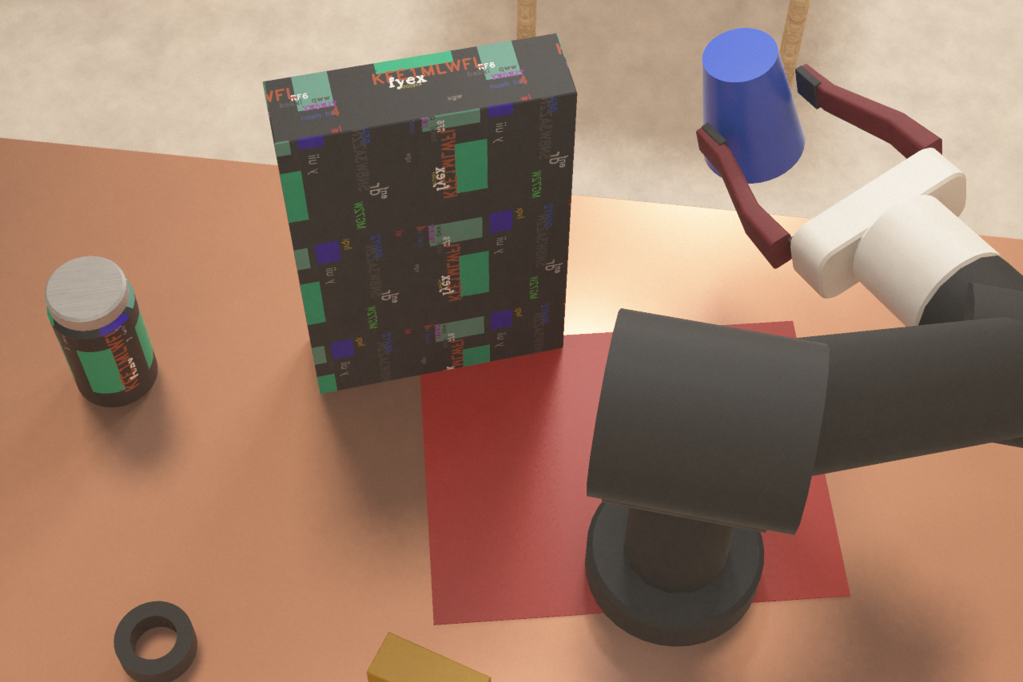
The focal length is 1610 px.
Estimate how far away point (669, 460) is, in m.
0.75
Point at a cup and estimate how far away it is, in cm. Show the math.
Position in the image: (751, 104)
Opposite edges: (724, 32), (768, 180)
Span in pixels = √((768 - 724)² + (180 - 32)²) = 154 px
Actual span ≈ 11.3 cm
Depth = focal length × actual span / span in pixels = 1610 × 11.3 / 154 = 118.1 cm
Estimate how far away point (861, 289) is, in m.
1.29
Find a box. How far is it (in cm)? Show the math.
Position in the image: (429, 207)
Opposite edges: (291, 237), (571, 186)
Span in pixels = √((571 - 291)² + (237 - 186)²) = 285 px
Actual span ≈ 19.1 cm
Depth = focal length × actual span / span in pixels = 1610 × 19.1 / 285 = 107.9 cm
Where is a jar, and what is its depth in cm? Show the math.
Position in the image: (101, 331)
Opposite edges: (61, 347), (141, 315)
Span in pixels = √((141 - 61)² + (347 - 315)²) = 86 px
Actual span ≈ 6.1 cm
Depth = focal length × actual span / span in pixels = 1610 × 6.1 / 86 = 114.2 cm
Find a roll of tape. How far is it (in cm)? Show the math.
Position in the image: (145, 622)
Opposite edges: (113, 641), (197, 641)
Span in pixels = 197 - 113 = 84 px
Actual span ≈ 5.7 cm
Depth = focal length × actual span / span in pixels = 1610 × 5.7 / 84 = 109.2 cm
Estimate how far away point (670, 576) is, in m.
1.08
